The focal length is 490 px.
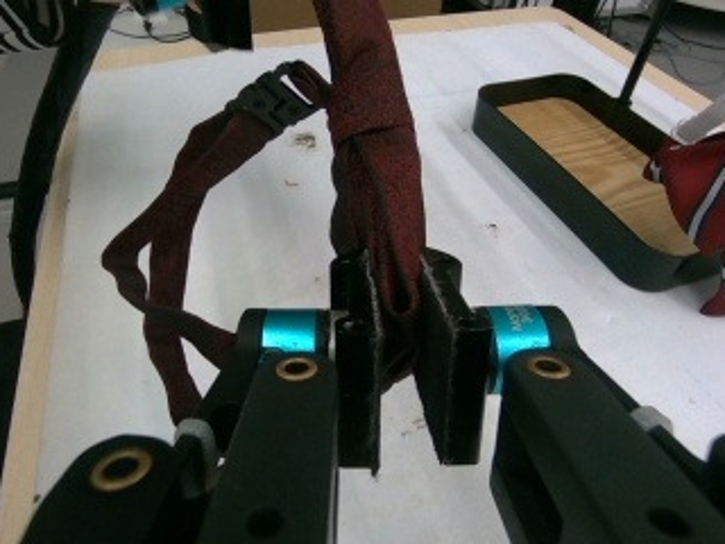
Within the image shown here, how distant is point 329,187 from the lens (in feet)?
1.103

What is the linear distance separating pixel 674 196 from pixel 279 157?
0.245 meters

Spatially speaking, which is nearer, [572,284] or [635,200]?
[572,284]

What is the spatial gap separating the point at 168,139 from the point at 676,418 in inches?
14.34

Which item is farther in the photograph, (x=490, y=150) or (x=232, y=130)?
(x=490, y=150)

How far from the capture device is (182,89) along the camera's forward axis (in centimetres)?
42.4

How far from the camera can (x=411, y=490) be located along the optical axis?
0.201 metres

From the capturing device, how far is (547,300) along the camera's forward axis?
0.276m

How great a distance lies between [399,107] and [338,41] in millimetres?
18

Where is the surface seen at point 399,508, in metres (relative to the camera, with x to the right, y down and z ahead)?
(0.015, 0.094, 0.196)

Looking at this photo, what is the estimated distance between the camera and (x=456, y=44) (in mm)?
514

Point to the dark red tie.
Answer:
(374, 146)

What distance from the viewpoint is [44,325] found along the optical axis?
0.249m

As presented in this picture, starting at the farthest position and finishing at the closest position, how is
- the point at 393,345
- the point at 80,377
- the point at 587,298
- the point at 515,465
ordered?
the point at 587,298 → the point at 80,377 → the point at 393,345 → the point at 515,465

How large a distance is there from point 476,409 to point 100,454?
0.056 metres

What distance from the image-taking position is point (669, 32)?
2.287 meters

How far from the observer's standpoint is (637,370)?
0.247m

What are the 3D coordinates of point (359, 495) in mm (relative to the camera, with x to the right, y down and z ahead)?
(-2, 90, 198)
